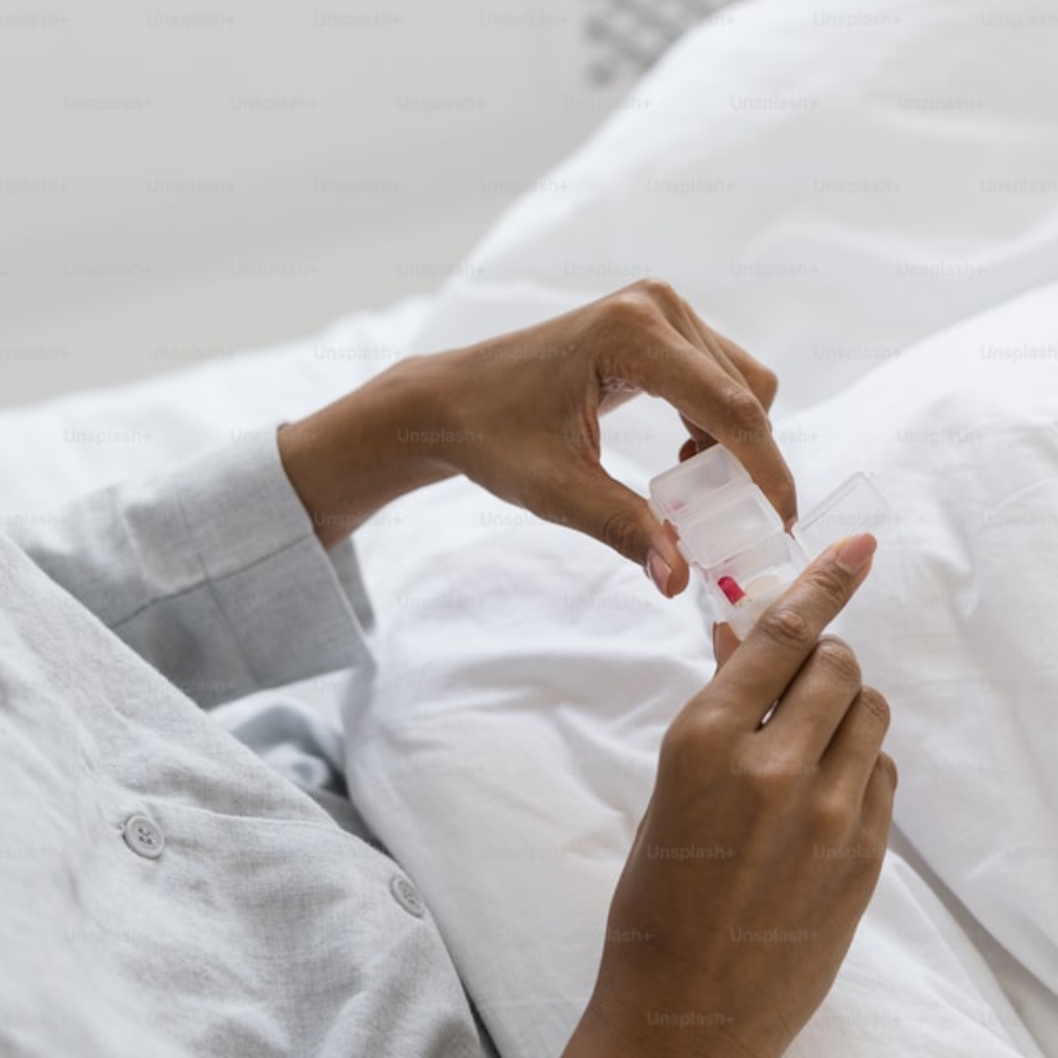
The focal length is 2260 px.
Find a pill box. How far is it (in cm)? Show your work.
Position in the image: (752, 530)
Endpoints: (653, 514), (880, 525)
Apparent size = √((880 − 653)² + (525 − 514)²) = 227 px
Real size ≈ 9.0 cm
Depth = focal length × real size / apparent size = 2260 × 9.0 / 227 = 89.6 cm
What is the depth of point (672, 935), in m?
0.811
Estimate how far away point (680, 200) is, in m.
1.215
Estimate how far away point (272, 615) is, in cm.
103.5
